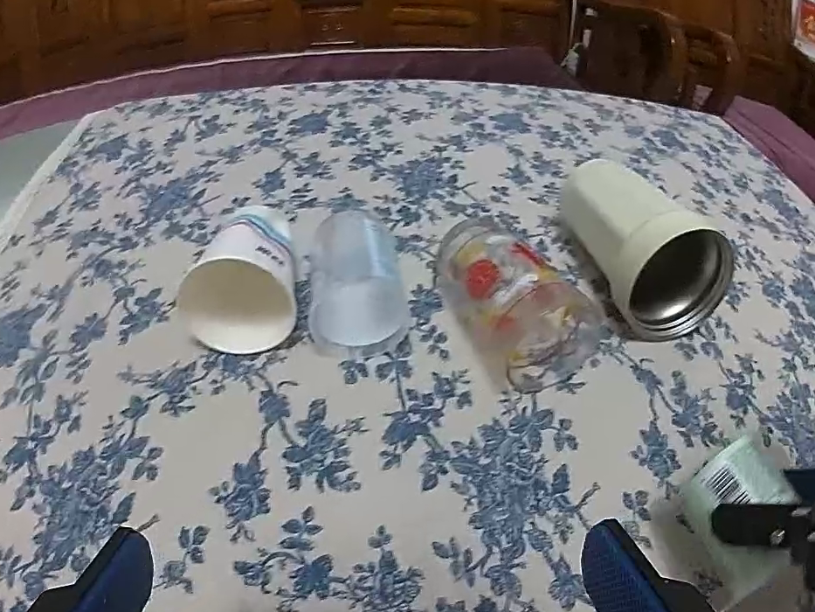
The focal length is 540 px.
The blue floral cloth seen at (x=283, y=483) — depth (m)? 0.268 m
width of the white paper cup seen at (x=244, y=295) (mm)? 67 mm
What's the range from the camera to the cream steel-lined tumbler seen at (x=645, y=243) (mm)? 288 mm
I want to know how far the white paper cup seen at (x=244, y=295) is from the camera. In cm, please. 30.2 cm
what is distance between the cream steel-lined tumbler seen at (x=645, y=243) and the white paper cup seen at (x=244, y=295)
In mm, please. 243 mm
